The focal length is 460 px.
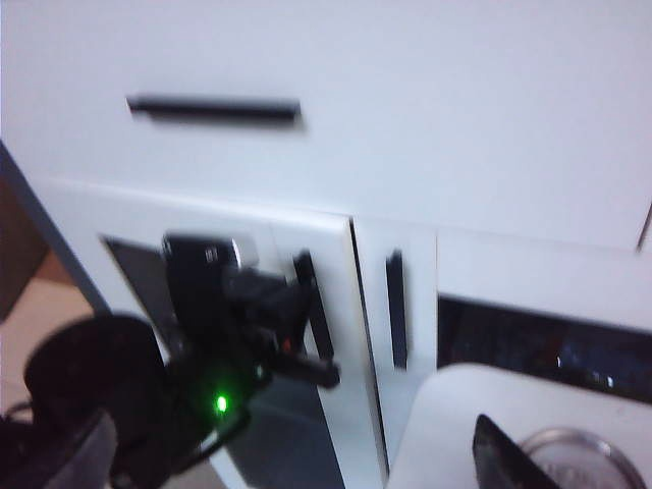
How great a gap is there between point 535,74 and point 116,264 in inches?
20.35

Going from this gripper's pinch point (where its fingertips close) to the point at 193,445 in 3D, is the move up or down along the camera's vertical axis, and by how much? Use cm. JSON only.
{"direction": "down", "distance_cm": 8.4}

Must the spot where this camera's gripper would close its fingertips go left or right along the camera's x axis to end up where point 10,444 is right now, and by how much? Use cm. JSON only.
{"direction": "left", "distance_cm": 13.5}

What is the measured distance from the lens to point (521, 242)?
32.9cm

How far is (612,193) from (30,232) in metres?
2.128

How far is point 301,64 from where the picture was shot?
30.8 cm

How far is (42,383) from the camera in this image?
0.737 ft

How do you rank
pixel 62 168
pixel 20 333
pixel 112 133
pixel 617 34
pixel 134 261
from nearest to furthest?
1. pixel 617 34
2. pixel 112 133
3. pixel 62 168
4. pixel 134 261
5. pixel 20 333

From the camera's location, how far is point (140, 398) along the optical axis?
0.766 feet

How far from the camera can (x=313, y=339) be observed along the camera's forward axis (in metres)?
0.465

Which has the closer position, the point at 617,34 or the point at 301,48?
the point at 617,34

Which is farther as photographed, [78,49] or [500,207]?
[78,49]

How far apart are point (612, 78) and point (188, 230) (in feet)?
1.244

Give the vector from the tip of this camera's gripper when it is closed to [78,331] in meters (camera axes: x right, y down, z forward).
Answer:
(-0.127, 0.011, 0.155)

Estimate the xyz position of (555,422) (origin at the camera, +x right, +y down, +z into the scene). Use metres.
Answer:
(0.161, 0.129, 0.336)

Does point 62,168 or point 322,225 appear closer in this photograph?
point 322,225

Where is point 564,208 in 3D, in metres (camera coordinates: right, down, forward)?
(0.149, -0.022, 0.299)

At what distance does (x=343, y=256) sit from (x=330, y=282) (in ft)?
0.131

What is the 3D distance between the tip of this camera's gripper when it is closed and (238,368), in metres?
0.221

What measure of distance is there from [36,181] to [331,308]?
36.6 cm

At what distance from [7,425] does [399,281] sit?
27.3cm

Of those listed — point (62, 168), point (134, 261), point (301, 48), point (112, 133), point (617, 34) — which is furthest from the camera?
point (134, 261)

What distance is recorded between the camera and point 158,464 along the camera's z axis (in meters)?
0.250

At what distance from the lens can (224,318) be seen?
0.301 m

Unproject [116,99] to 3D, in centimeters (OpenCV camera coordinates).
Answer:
(-18.2, -12.1, 39.4)

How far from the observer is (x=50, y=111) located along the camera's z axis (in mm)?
438

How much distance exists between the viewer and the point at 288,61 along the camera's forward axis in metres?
0.310
